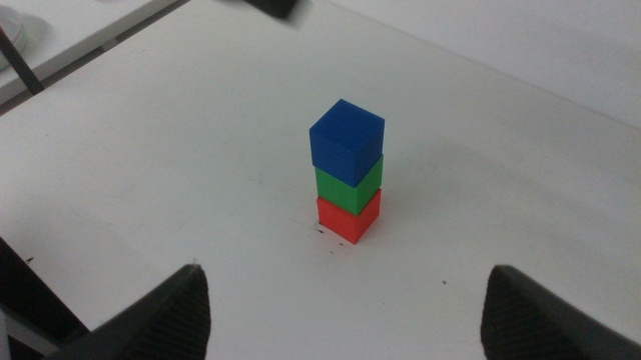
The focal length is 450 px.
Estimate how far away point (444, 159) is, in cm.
56.6
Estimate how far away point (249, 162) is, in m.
0.566
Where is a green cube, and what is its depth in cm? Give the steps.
Position in the image: (351, 198)
Edges: (318, 194), (381, 183)
Apparent size = √((381 − 318)² + (194 − 183)²) = 64 px
Real size ≈ 6.5 cm
Depth = focal length × real size / apparent size = 450 × 6.5 / 64 = 45.7 cm
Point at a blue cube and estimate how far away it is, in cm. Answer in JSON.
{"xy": [346, 134], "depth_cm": 39.2}
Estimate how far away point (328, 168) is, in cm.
42.2
